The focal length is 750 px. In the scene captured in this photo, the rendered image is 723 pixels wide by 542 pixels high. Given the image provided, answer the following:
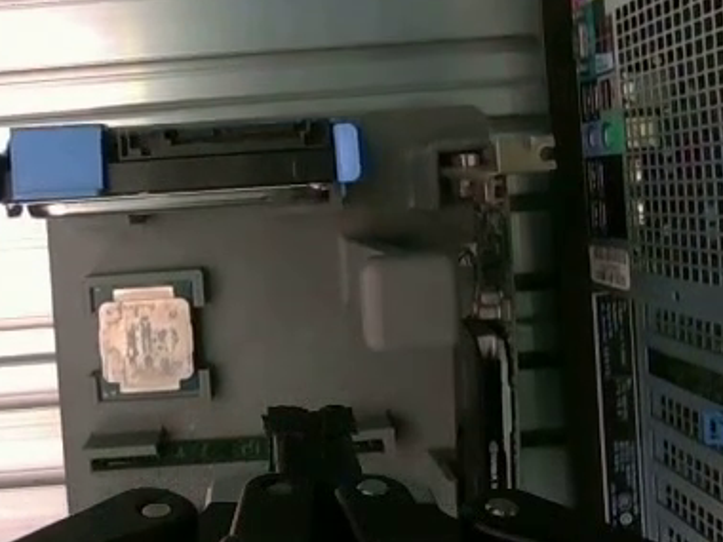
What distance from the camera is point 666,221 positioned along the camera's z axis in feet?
1.008

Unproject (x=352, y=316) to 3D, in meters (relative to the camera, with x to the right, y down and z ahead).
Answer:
(-0.005, 0.022, 0.370)

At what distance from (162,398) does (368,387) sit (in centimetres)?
9.9

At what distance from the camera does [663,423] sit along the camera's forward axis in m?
0.363

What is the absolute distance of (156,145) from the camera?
210 mm

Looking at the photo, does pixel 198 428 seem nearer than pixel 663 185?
No

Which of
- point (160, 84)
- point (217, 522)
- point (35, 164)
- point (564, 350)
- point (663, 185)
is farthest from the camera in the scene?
point (564, 350)

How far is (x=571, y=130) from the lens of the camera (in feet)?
1.203

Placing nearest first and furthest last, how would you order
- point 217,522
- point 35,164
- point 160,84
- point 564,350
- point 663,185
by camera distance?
point 217,522, point 35,164, point 663,185, point 160,84, point 564,350

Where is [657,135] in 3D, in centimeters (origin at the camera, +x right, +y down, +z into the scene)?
(11.4, -5.3, 30.2)

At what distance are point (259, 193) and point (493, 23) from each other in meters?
0.209

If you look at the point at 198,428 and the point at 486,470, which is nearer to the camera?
the point at 486,470

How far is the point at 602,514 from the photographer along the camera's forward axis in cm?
38.8

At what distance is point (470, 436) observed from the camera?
32.8 cm

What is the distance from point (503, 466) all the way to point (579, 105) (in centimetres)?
17.1

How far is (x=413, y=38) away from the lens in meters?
0.369

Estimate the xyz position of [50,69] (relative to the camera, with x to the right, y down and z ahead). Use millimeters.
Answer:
(-153, -99, 348)

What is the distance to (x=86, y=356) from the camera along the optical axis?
356mm

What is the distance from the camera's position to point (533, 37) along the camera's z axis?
378mm

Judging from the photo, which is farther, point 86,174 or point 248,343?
point 248,343

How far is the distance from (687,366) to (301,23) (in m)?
0.233

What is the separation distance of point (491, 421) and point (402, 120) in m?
0.148

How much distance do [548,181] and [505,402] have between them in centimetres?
12.6
